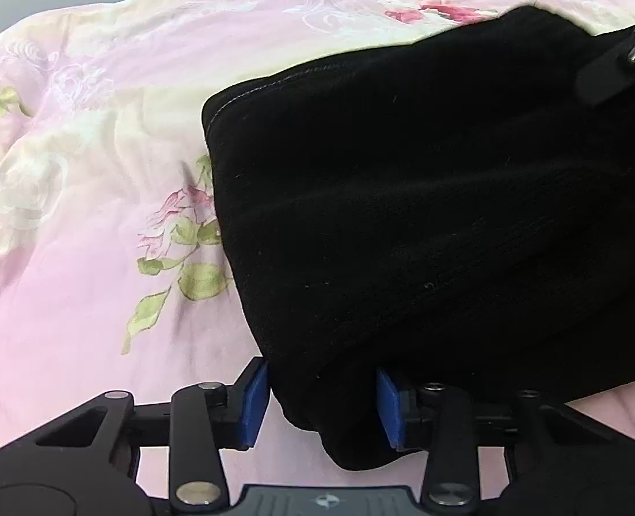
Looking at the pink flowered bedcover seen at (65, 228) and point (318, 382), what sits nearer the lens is point (318, 382).
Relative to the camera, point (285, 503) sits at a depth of 59 millimeters.
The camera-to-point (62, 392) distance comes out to 201 millimeters.
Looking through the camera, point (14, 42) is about 462 millimeters away.
